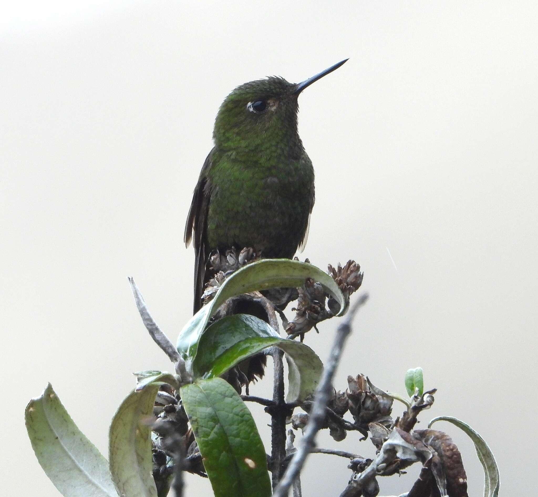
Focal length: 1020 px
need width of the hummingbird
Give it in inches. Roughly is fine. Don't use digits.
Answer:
one inch
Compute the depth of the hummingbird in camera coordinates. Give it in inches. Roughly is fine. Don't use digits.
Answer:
ten inches
